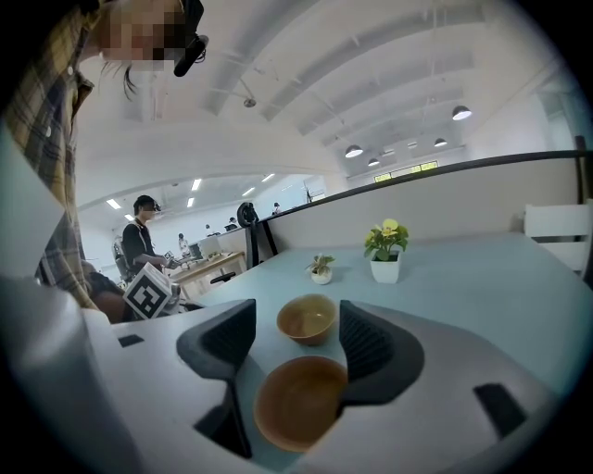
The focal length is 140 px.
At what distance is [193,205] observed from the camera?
14.600 feet

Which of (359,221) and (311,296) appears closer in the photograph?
(311,296)

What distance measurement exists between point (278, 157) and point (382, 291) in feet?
13.247

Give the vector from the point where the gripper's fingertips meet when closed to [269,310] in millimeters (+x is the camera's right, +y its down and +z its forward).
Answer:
(-68, 161, 246)

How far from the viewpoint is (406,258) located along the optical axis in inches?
14.71

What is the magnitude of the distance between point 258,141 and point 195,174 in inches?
72.58

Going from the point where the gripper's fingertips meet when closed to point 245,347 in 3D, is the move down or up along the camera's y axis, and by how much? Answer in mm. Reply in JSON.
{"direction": "down", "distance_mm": 17}

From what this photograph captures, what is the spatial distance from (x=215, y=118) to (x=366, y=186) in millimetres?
3718

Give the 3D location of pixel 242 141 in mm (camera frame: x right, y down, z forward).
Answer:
(-1301, -2219, 2868)

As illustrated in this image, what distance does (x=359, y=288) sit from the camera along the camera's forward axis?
334 millimetres

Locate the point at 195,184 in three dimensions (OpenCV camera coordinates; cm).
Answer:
(-324.3, -157.4, 379.5)

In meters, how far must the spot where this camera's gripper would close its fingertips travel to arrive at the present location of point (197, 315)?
0.067

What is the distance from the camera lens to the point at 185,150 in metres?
2.072

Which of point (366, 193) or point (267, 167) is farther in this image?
point (267, 167)

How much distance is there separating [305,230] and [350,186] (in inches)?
227.97

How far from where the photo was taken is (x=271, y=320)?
0.309 m

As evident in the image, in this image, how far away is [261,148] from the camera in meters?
3.223

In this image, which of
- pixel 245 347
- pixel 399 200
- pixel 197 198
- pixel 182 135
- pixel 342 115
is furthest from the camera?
pixel 197 198

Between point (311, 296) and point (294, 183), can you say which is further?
point (294, 183)

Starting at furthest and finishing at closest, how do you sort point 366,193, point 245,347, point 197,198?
1. point 197,198
2. point 366,193
3. point 245,347

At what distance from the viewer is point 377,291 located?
296 millimetres

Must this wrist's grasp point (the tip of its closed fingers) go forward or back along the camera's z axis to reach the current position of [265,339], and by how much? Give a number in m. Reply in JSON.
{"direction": "forward", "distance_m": 0.145}

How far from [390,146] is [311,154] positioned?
3108 mm

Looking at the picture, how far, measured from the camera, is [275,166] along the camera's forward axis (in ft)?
11.533

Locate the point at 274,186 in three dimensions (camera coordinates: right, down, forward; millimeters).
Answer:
(-887, -1914, 5484)

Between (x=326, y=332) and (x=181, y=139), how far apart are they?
3.587 metres

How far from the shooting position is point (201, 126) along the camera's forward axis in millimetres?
2209
